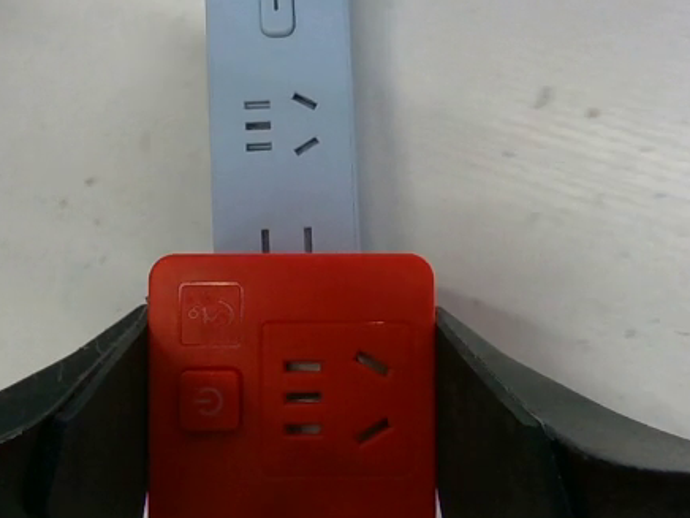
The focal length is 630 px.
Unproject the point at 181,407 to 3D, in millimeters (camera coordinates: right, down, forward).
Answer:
(-33, 30, 122)

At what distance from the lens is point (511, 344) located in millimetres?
204

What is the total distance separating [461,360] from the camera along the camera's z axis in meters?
0.115

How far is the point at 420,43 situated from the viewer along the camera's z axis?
0.677 feet

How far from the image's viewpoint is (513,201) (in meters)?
0.202

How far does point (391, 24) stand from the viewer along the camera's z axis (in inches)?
8.20

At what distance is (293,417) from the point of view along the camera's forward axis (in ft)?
0.410

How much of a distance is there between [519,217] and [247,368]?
0.369ft

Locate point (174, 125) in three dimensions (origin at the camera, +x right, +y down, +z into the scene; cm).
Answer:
(-6.4, -5.0, 23.0)

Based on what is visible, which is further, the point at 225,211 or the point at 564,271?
the point at 564,271

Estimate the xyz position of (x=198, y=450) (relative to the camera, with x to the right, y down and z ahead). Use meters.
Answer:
(-0.029, 0.038, 0.123)

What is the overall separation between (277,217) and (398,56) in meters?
0.074

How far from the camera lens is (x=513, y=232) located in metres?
0.202

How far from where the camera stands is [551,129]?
0.198 meters

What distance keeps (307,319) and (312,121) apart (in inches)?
2.86

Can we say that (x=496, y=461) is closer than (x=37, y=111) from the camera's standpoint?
Yes

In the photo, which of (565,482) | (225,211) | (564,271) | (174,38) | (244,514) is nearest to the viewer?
(565,482)

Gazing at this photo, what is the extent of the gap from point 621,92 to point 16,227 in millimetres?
232

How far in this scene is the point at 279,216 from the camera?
176 mm

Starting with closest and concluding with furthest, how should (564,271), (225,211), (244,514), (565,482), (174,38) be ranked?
(565,482), (244,514), (225,211), (564,271), (174,38)

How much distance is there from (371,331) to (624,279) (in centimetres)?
10.4

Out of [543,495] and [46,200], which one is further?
[46,200]

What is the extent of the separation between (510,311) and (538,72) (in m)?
0.076
